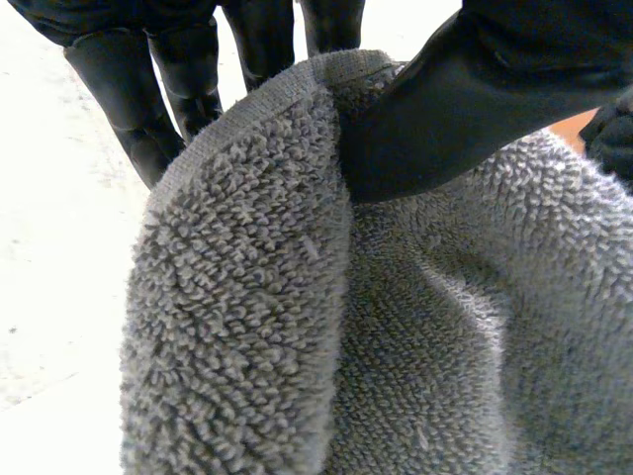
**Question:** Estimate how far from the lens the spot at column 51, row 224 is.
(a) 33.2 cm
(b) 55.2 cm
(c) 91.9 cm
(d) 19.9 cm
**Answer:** (b) 55.2 cm

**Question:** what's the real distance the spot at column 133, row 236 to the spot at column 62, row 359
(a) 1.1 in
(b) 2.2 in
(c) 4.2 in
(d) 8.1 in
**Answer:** (d) 8.1 in

